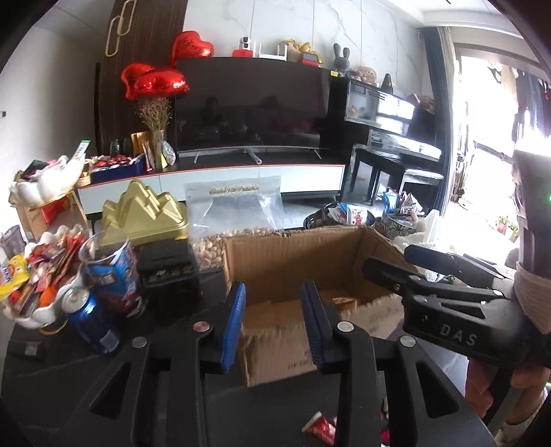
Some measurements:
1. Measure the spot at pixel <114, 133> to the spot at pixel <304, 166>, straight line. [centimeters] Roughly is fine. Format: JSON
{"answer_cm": 148}
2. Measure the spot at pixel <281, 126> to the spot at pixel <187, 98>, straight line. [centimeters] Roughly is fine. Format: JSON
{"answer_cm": 74}
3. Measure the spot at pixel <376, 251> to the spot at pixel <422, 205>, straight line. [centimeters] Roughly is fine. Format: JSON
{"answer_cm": 222}
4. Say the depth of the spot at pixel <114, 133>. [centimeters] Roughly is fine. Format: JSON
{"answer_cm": 115}
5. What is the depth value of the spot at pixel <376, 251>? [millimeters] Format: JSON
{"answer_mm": 306}
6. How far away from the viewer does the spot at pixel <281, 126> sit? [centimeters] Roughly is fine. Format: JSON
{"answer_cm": 149}
